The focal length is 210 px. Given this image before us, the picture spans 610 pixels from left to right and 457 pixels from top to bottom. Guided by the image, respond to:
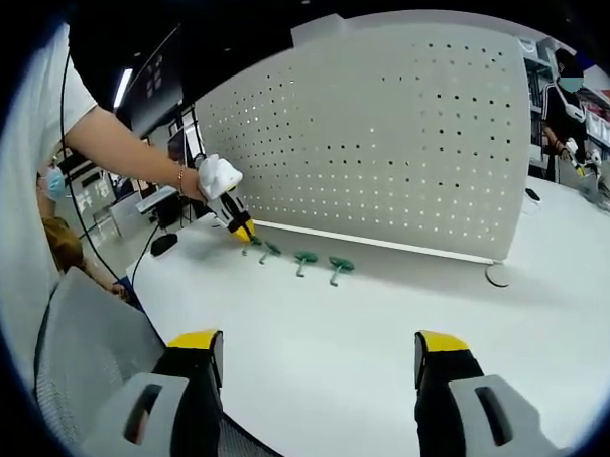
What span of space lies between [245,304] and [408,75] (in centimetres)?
40.8

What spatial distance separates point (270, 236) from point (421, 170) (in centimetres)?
34.2

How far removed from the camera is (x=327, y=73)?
0.884 ft

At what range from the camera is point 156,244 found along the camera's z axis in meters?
0.52

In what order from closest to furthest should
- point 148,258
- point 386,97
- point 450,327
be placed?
point 450,327 → point 386,97 → point 148,258

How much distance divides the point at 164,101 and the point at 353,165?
774mm

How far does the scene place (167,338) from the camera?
0.25 m

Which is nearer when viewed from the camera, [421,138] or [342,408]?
[342,408]

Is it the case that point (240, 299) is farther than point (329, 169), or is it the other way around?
point (329, 169)

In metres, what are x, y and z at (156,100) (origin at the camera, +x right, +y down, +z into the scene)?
(-0.614, -0.529, 0.595)

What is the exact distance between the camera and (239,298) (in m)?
0.32

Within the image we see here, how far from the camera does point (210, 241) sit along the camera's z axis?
1.697 ft

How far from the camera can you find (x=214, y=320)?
27.8 cm

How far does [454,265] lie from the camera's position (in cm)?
28.2

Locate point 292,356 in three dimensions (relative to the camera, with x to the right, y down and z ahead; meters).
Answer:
(-0.015, 0.147, 0.213)

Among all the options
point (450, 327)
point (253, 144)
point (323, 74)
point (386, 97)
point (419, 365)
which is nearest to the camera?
point (419, 365)

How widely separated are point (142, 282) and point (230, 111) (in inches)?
17.91

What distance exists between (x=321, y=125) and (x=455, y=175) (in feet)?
0.74

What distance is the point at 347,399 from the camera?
156 millimetres

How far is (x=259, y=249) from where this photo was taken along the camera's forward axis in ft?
1.44

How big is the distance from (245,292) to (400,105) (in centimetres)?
36.9

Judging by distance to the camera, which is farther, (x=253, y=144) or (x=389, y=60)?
(x=253, y=144)

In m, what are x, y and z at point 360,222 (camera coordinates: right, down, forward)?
(0.100, -0.010, 0.377)
